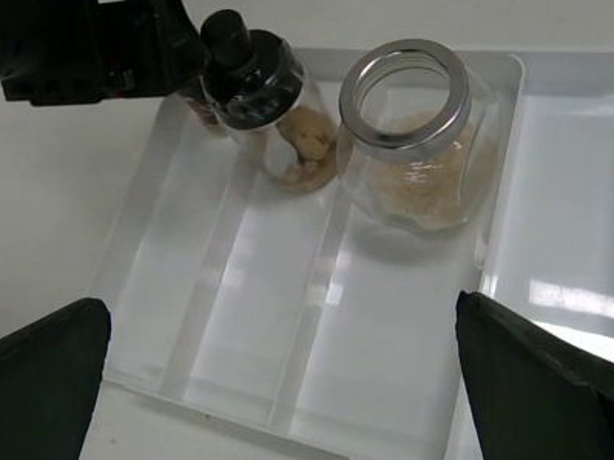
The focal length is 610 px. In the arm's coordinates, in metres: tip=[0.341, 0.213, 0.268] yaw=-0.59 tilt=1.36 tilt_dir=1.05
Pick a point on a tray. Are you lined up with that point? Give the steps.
Tray: at (280, 314)
Going straight down, the gripper lands at: (428, 441)
Error right in the image ≈ -0.089 m
Error up in the image ≈ 0.086 m
Image right, in the arm's axes = (cos(yaw), sin(yaw)) = (cos(-0.59), sin(-0.59)) = (0.831, -0.556)
Image up, in the arm's axes = (-sin(yaw), cos(yaw)) = (0.556, 0.831)
Move = error right · image right + error up · image up = -0.089 · (0.831, -0.556) + 0.086 · (0.556, 0.831) = (-0.026, 0.121) m
Goal = tip + move = (0.341, 0.213) + (-0.026, 0.121) = (0.315, 0.334) m
Length of the move = √((-0.026)² + 0.121²) = 0.124 m
Lined up (within 0.02 m)? 0.124 ≥ 0.02, so no
